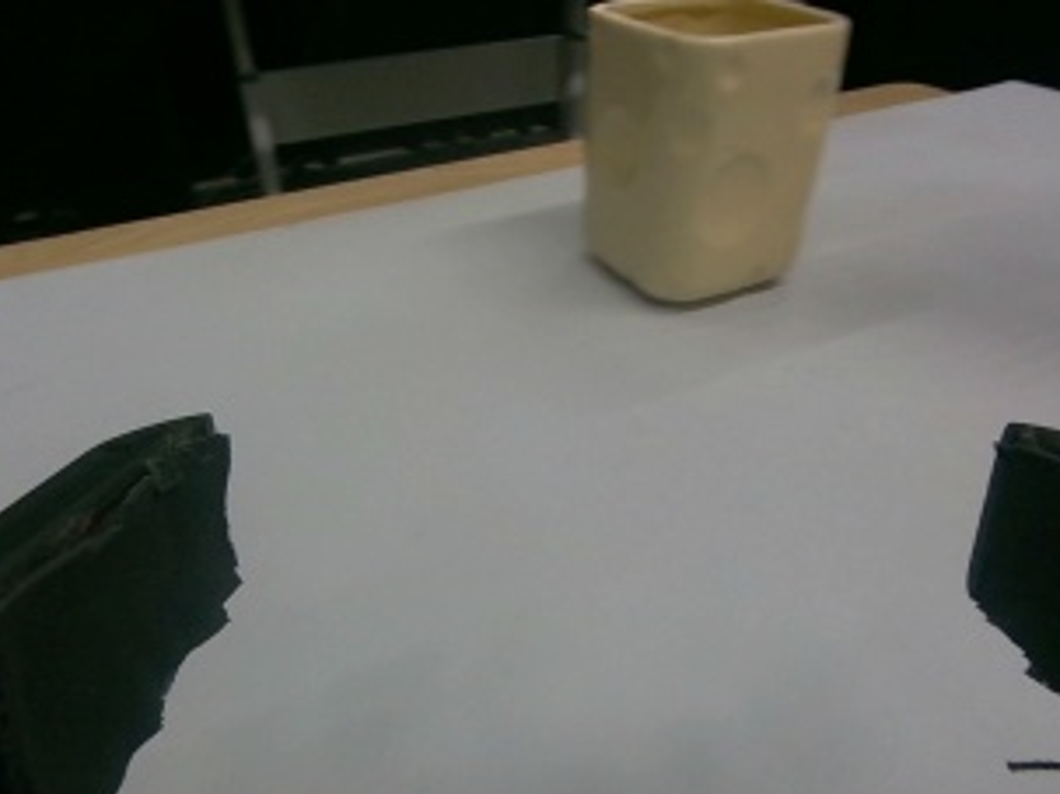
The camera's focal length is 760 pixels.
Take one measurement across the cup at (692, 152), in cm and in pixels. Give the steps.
Physical span ~ 9.5 cm
Edge pixels: (589, 152), (820, 152)
Span in pixels = 820 - 589 = 231 px
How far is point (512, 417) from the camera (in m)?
0.275
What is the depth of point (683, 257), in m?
0.315
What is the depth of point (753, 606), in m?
0.208
